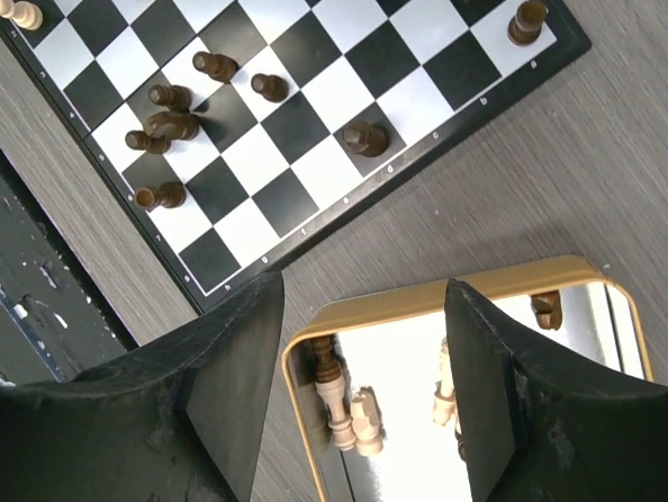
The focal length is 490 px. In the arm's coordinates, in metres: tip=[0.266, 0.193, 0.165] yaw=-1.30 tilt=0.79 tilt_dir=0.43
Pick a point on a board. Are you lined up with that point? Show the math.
Board: at (396, 56)
Going straight down, the gripper lands at: (404, 235)
Gap right in the image ~ -0.005 m
Gap up in the image ~ 0.103 m
Image right, in the arm's axes = (cos(yaw), sin(yaw)) = (cos(-1.30), sin(-1.30)) = (0.267, -0.964)
Image up, in the arm's axes = (-sin(yaw), cos(yaw)) = (0.964, 0.267)
Move = gap right * image right + gap up * image up = -0.005 * (0.267, -0.964) + 0.103 * (0.964, 0.267) = (0.098, 0.032) m
Goal = tip + move = (0.266, 0.193) + (0.098, 0.032) = (0.364, 0.225) m
Length of the move = sqrt(0.098**2 + 0.032**2) = 0.103 m
Lined up (within 0.02 m)? 0.103 >= 0.02, so no
